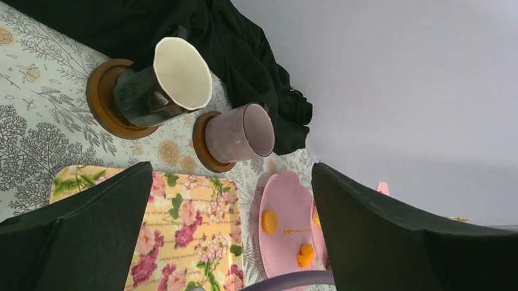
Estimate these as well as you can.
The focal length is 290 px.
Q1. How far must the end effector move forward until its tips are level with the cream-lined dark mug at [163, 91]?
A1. Looks like 0.132 m.

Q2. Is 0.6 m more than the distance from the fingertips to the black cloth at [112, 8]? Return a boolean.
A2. True

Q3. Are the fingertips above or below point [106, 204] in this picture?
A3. In the picture, the fingertips are above point [106, 204].

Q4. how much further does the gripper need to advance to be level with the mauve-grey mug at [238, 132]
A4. Around 0.194 m forward.

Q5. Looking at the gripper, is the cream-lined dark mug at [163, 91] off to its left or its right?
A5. From what I can see, left.

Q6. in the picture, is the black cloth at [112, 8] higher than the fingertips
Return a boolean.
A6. True.

